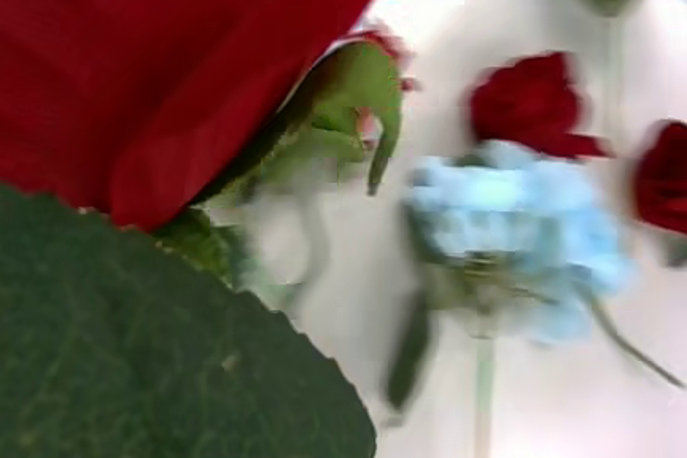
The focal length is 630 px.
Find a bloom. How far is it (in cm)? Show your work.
Position in the image: (679, 178)
Endpoints: (675, 121), (675, 231)
Span in pixels = 231 - 121 = 110 px
Real span: about 8.9 cm
Depth = focal length * real span / span in pixels = 630 * 8.9 / 110 = 51.0 cm
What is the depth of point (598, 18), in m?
0.528
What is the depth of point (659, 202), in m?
0.497
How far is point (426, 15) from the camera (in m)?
0.418
